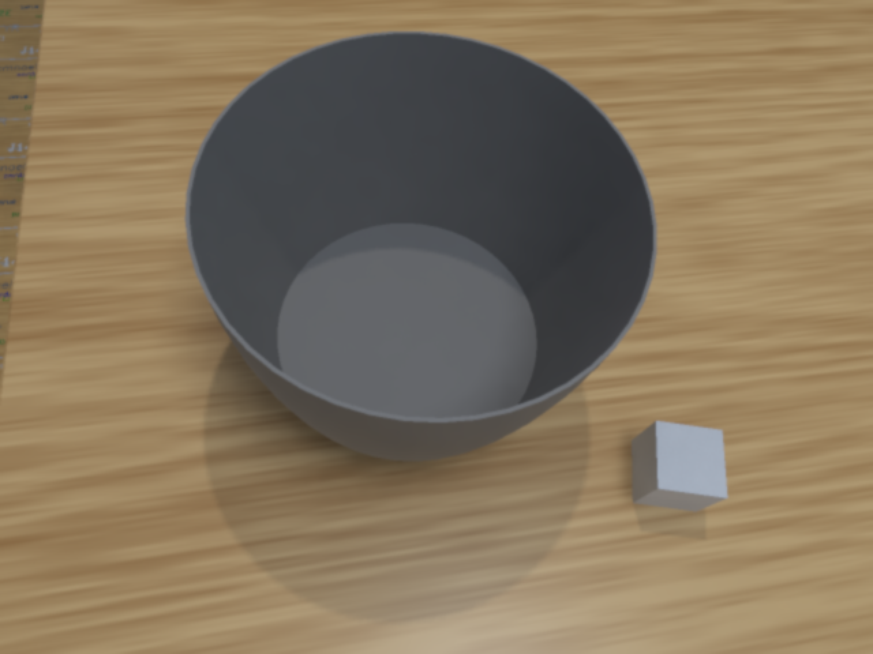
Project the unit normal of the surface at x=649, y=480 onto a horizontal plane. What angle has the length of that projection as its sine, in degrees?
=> 90 degrees
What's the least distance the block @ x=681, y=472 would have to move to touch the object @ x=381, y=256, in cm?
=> 5cm
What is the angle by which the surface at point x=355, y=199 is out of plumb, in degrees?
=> 13 degrees
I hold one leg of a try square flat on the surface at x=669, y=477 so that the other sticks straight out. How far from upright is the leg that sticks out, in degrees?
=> 0 degrees
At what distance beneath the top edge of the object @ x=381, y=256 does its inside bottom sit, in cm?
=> 11cm
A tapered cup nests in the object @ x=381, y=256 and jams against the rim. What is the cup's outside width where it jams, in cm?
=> 17cm
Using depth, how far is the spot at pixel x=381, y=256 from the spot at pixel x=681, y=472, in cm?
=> 18cm
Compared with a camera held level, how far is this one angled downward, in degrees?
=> 64 degrees
